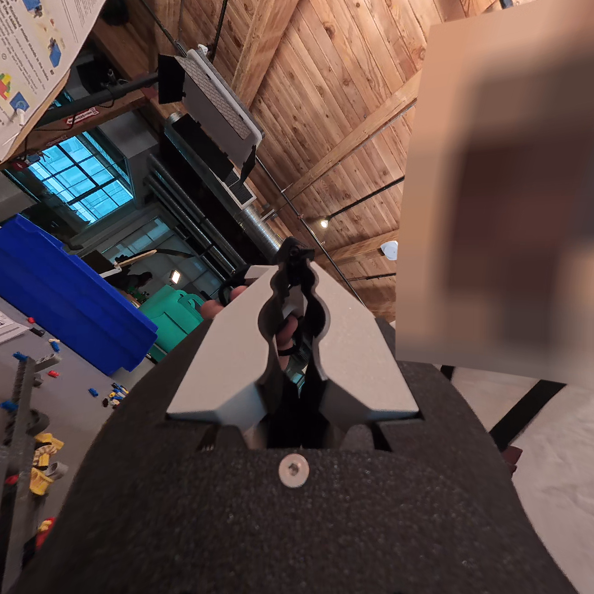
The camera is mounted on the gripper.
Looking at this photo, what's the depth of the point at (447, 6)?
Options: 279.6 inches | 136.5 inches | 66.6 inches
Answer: 66.6 inches
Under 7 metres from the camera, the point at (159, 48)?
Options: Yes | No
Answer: Yes
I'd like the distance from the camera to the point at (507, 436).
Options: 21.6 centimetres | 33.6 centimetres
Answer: 21.6 centimetres
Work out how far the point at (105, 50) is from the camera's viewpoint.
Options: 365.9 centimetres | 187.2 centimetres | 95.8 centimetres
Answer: 365.9 centimetres
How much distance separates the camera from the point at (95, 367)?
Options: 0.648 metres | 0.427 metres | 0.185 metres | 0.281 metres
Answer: 0.427 metres
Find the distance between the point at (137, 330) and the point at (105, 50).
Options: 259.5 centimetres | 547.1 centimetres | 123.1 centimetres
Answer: 547.1 centimetres
